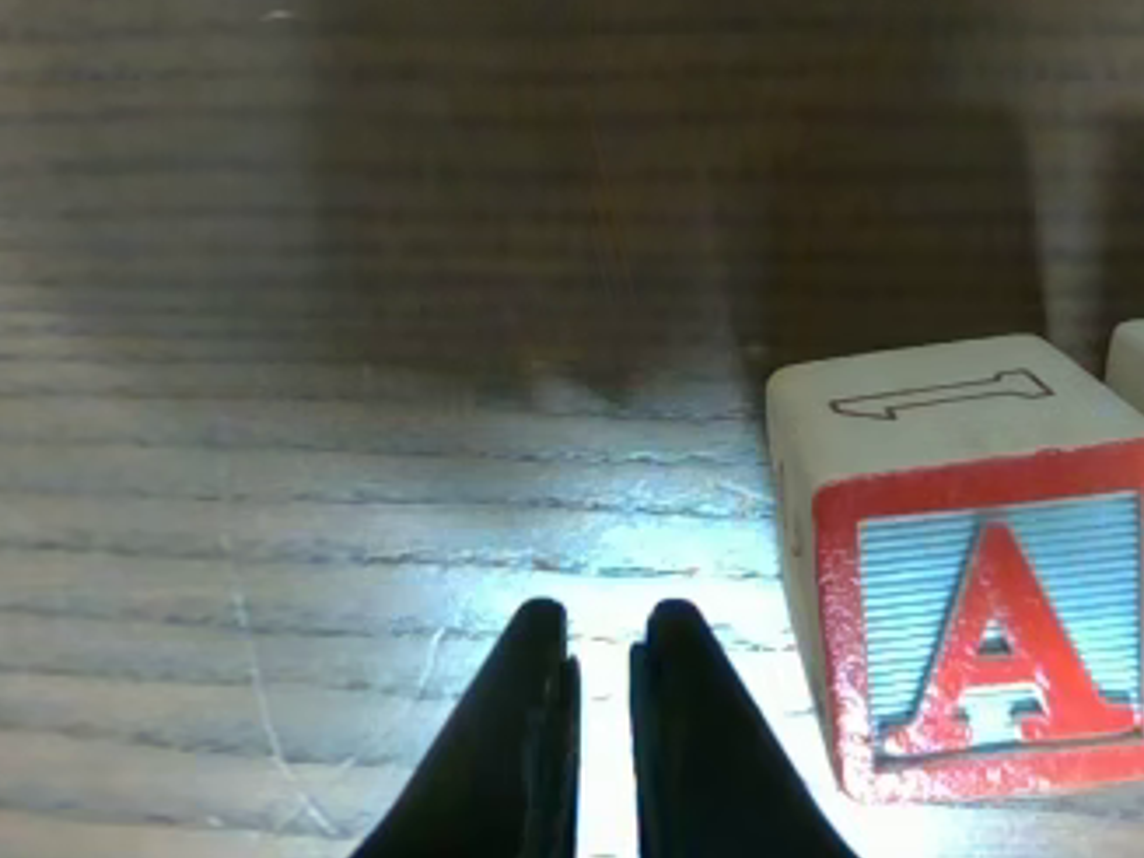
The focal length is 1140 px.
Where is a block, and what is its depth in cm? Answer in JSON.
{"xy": [988, 565], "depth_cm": 9.0}
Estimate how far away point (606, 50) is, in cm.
11.2
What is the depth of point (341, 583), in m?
0.124
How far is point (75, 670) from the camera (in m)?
0.127
